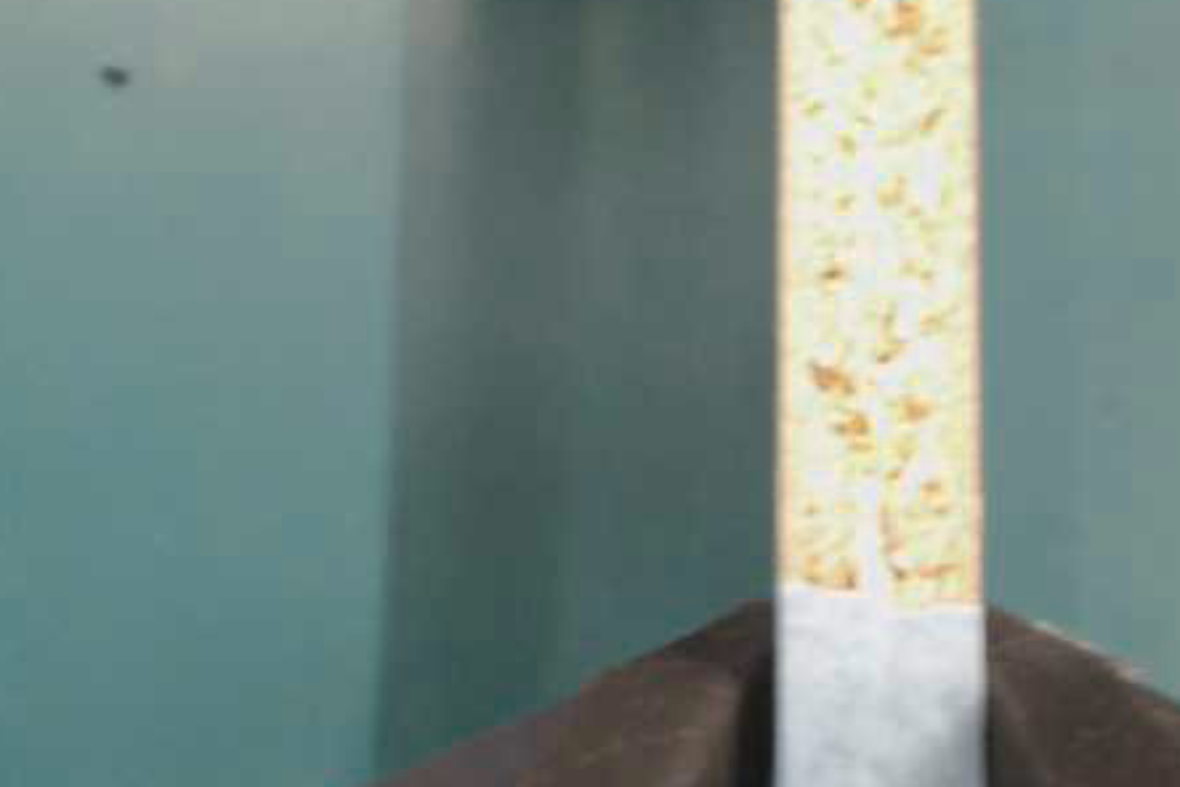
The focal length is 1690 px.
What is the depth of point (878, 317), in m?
0.154
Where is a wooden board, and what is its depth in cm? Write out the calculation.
Position in the image: (881, 309)
Opposite edges: (776, 562), (978, 559)
Size in pixels = √((978 - 776)² + (562 - 559)²) = 202 px
True size ≈ 1.8 cm
Depth = focal length × true size / size in pixels = 1690 × 1.8 / 202 = 15.1 cm
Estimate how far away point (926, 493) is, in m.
0.153
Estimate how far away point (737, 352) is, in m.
0.189
